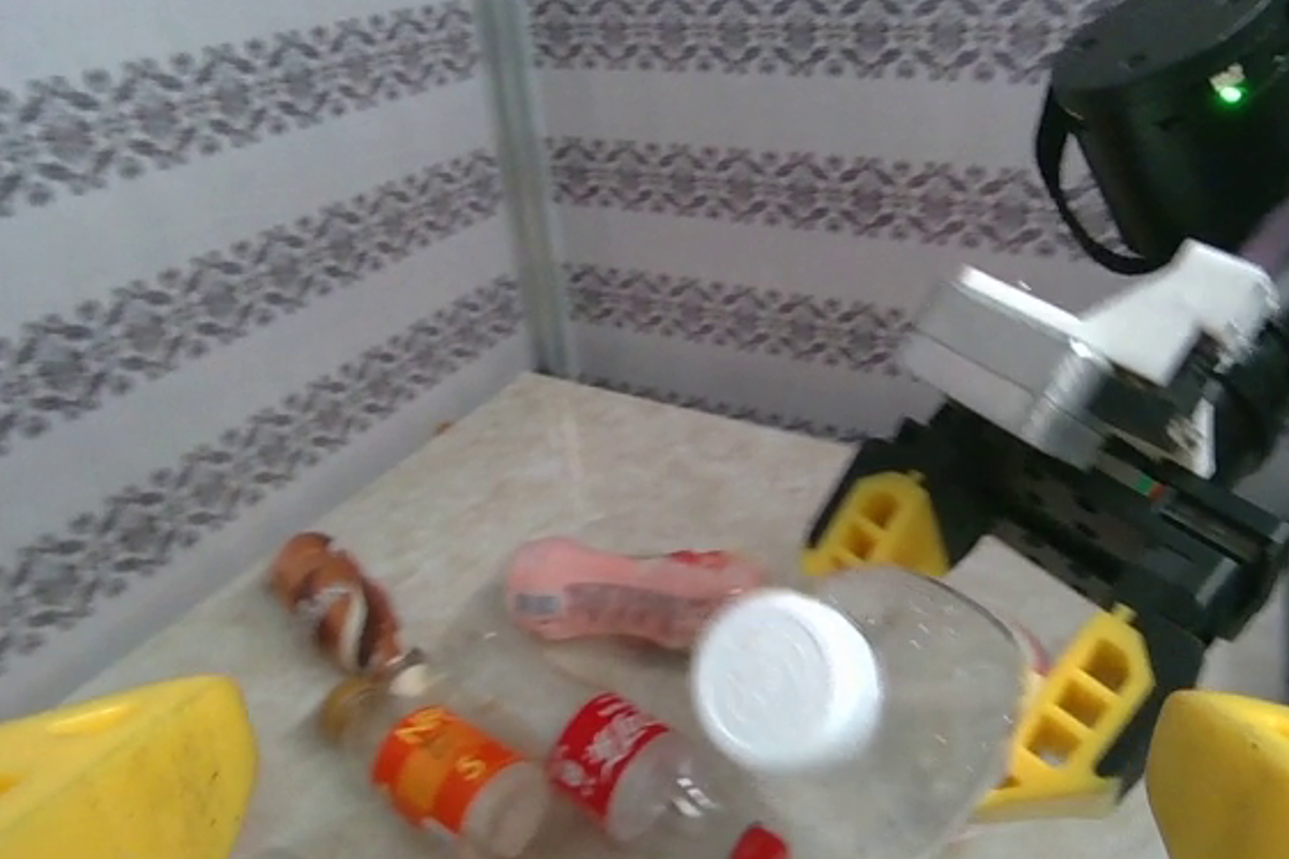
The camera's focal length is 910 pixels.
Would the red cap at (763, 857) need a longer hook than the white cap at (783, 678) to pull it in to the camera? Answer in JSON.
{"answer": "yes"}

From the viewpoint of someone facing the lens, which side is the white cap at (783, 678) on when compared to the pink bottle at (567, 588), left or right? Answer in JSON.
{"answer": "left"}

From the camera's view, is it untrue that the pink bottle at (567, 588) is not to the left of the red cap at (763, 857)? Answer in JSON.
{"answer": "yes"}

